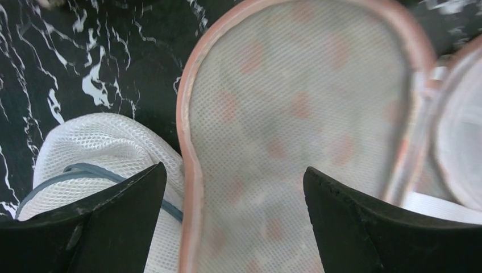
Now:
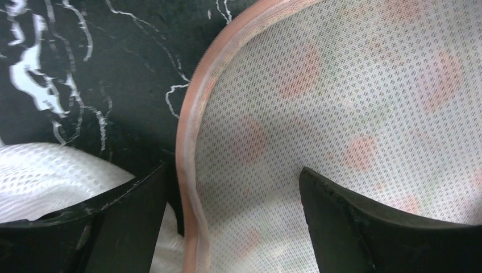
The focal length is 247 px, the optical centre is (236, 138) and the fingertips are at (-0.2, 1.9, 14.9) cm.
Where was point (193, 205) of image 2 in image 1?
[190, 153]
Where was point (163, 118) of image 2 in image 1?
[171, 100]
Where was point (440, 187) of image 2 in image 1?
[363, 125]
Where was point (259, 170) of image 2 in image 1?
[234, 128]
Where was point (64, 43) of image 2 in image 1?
[115, 61]
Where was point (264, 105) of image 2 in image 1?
[231, 80]
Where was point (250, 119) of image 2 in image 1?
[224, 91]
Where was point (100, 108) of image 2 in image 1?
[132, 99]
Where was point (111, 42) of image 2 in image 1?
[141, 57]
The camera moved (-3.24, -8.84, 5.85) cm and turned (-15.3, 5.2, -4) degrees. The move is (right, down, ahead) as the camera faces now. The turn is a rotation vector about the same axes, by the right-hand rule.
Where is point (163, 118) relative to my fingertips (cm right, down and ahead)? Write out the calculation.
Match in image 1: (171, 100)
Lens distortion: small
With the camera's turn undone = (171, 100) rotated by (15.3, -5.2, 4) degrees = (145, 19)
Parallax in y = 19 - 118 = -99 px
Pixels from centre = 19 - 138 = -119 px
Depth = (focal length * move down - pixels from centre * move ahead) / parallax = (247 * (-8.84) - (-119) * 5.85) / (-99) = (-2183.48 - (-696.15)) / (-99) = -1487.33 / (-99) = 15.0 cm
Right of the camera = (x - centre x) * depth / focal length = (163 - 236) * 15.0 / 247 = -4.4 cm
Down from the camera = (y - centre y) * depth / focal length = (118 - 138) * 15.0 / 247 = -1.2 cm
From the fingertips = (right, down, depth) - fingertips = (-4.4, -1.2, 15.0) - (-0.2, 1.9, 14.9) = (-4.2, -3.1, 0.1) cm
Between the fingers? no
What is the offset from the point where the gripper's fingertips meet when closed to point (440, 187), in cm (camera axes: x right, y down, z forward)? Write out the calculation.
Match in image 1: (363, 125)
Lens distortion: small
With the camera's turn undone = (363, 125) rotated by (15.3, -5.2, 4) degrees = (344, 67)
Parallax in y = 67 - 187 = -120 px
Pixels from centre = 67 - 138 = -71 px
Depth = (focal length * move down - pixels from centre * move ahead) / parallax = (247 * (-8.84) - (-71) * 5.85) / (-120) = (-2183.48 - (-415.35)) / (-120) = -1768.13 / (-120) = 14.7 cm
Right of the camera: about 12.4 cm
Down from the camera: about 2.9 cm
From the fingertips = (right, down, depth) - fingertips = (12.4, 2.9, 14.7) - (-0.2, 1.9, 14.9) = (12.6, 1.0, -0.2) cm
Between the fingers? no
